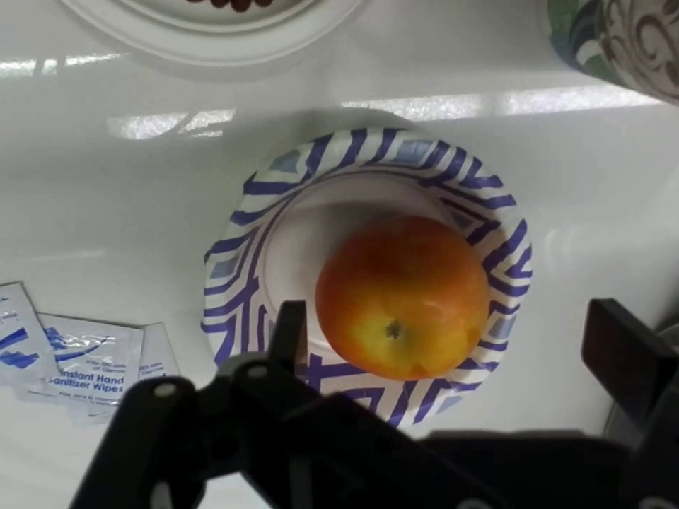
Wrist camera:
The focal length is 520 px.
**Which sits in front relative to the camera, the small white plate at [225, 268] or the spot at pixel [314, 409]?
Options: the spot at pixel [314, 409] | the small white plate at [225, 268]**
the spot at pixel [314, 409]

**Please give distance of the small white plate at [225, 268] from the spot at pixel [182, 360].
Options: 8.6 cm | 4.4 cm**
8.6 cm

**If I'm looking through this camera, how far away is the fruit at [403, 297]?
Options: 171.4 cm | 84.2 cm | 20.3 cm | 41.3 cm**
20.3 cm

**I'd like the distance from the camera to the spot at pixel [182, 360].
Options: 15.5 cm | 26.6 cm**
26.6 cm

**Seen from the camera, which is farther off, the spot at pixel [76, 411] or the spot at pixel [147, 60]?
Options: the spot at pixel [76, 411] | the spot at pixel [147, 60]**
the spot at pixel [76, 411]

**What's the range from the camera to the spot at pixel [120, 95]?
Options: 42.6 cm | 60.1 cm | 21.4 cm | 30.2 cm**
21.4 cm

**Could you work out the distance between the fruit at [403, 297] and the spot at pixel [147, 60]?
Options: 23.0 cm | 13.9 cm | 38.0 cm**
13.9 cm

